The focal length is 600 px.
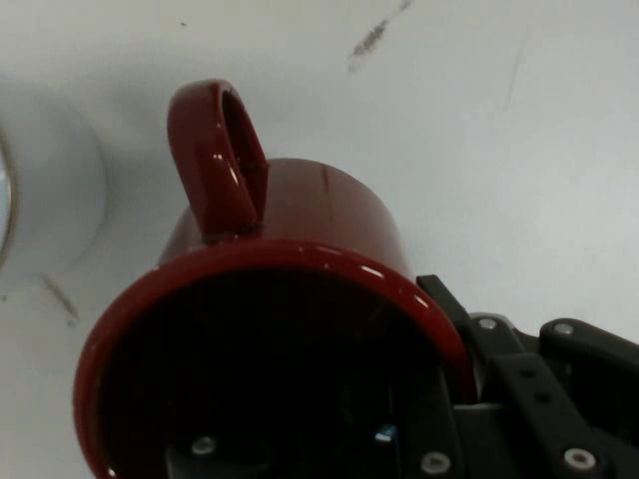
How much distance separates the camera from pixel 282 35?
300mm

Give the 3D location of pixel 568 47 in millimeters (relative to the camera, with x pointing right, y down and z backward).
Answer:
(120, -93, -296)

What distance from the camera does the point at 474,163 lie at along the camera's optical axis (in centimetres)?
30.4

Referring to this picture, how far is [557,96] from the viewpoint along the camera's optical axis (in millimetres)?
299

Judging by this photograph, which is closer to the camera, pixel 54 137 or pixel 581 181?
pixel 54 137

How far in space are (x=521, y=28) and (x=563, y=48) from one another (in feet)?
0.074

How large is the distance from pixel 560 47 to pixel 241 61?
0.156 metres

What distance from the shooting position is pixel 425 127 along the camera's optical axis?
303 millimetres

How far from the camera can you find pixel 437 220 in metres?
0.309

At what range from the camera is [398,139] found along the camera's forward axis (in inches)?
11.97

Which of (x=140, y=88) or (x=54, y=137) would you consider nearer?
(x=54, y=137)

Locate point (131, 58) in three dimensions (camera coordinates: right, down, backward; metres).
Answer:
(-0.094, -0.090, -0.304)

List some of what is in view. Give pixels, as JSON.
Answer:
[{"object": "red mug", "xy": [280, 329]}]

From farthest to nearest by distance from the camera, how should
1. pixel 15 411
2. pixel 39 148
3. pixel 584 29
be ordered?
pixel 15 411
pixel 584 29
pixel 39 148

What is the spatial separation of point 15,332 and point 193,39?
17.9 centimetres

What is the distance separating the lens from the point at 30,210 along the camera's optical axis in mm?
219

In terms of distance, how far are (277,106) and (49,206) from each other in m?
0.120

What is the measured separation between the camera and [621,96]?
0.298 metres
